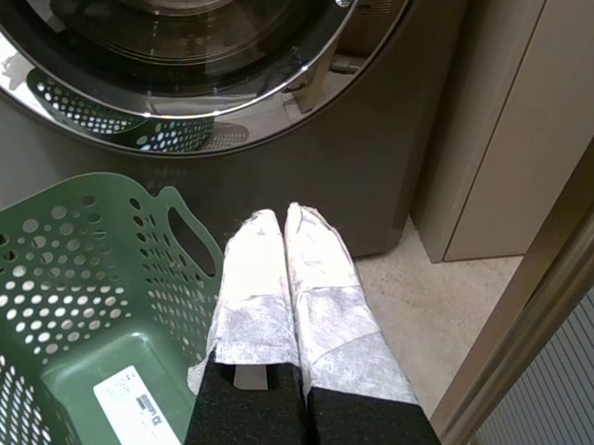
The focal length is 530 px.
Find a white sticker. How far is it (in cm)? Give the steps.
Pixel: (137, 421)
Edges: (115, 433), (158, 408)
Size in the image = √((158 − 115)² + (433 − 408)²) = 50 px
Physical size ≈ 6.7 cm
Distance from the camera = focal length × physical size ÷ size in the image = 530 × 6.7 ÷ 50 = 71.0 cm
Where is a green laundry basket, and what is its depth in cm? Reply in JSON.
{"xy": [70, 294], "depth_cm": 74.1}
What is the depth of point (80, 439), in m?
0.731
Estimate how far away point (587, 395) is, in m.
0.384
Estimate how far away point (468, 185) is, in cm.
74.2
